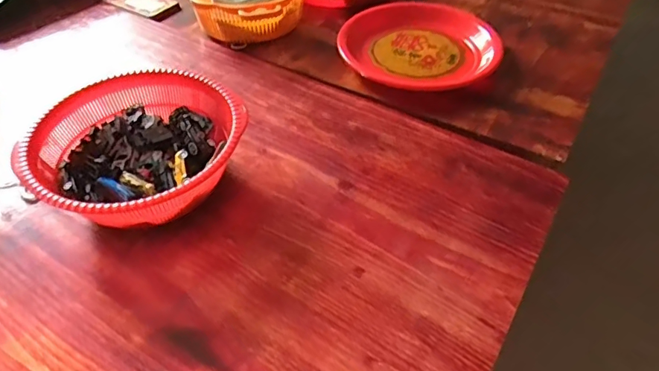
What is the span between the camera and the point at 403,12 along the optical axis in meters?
0.86

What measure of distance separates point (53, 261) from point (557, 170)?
2.012 ft

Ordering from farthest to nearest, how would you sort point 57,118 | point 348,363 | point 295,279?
point 57,118
point 295,279
point 348,363

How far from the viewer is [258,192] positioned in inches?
23.80

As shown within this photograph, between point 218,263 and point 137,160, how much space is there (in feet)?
0.54

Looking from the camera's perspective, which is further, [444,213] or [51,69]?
[51,69]

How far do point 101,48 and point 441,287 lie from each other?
2.297 ft

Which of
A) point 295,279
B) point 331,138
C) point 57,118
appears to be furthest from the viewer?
point 331,138

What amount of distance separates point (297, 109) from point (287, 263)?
271 mm

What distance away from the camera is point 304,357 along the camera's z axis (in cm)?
46.1

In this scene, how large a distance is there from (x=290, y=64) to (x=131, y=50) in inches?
10.79

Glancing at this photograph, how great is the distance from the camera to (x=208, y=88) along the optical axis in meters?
0.61

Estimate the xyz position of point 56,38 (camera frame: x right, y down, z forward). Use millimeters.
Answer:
(-482, -260, 867)

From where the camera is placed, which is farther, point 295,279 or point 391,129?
point 391,129

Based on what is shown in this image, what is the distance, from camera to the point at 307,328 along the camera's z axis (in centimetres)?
48.1

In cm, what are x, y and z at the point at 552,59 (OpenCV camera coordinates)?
(34.5, -19.5, 75.7)

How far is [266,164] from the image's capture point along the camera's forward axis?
2.087ft

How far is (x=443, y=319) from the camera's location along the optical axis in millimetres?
488

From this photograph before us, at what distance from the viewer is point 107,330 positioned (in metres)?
0.48

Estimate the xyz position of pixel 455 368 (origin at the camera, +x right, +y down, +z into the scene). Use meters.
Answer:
(0.116, 0.169, 0.454)

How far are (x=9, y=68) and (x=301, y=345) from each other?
69.9 cm

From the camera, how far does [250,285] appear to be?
20.24 inches

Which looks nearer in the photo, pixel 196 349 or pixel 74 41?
pixel 196 349
